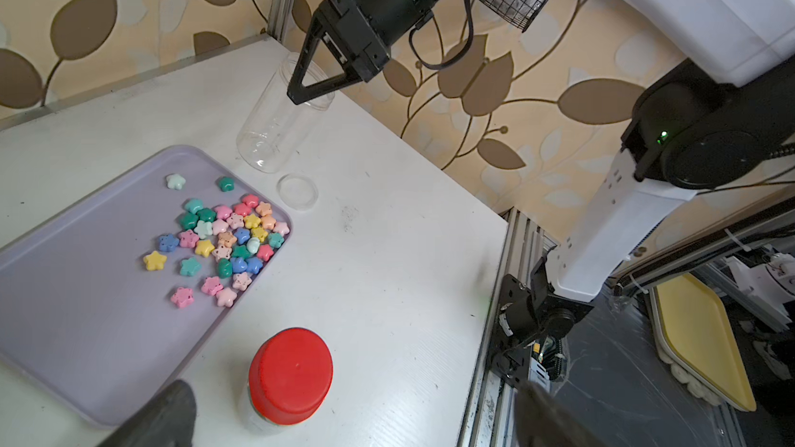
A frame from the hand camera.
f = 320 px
Looking from the bottom of the picture upward, is the jar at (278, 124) seen later than the red lid? Format: JSON
Answer: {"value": "yes"}
For someone behind the camera facing the same way, is the lilac tray at (64, 303) on their right-hand side? Format: JSON
Answer: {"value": "no"}
If this photo were printed on thin paper and viewed from the front, which side would the jar be on, right or left? Format: JSON
Answer: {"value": "left"}
